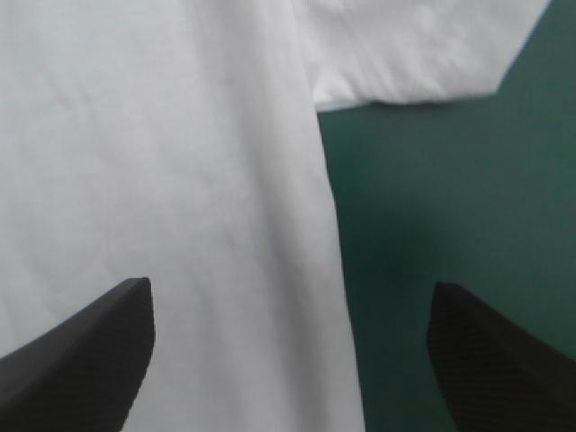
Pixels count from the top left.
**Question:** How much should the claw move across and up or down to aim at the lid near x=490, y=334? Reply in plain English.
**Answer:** I can't find the lid in this picture.

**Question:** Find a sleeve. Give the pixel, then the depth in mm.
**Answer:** x=414, y=54, 161 mm

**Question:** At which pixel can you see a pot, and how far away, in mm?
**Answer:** No pot in view, so I can't say.

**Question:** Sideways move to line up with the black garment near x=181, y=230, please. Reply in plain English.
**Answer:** This photo doesn't show any black garment.

